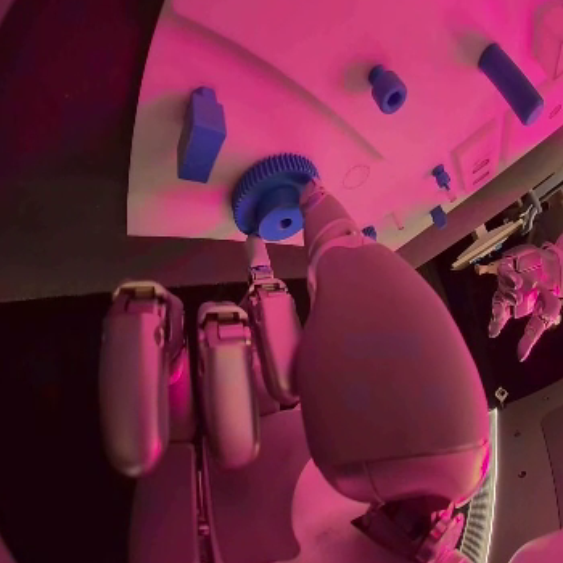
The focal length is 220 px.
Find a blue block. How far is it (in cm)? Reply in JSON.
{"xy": [201, 132], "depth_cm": 6.0}
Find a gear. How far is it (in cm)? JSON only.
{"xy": [274, 197], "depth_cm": 11.7}
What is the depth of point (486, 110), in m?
0.12
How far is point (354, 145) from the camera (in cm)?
12.7
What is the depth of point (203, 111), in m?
0.06
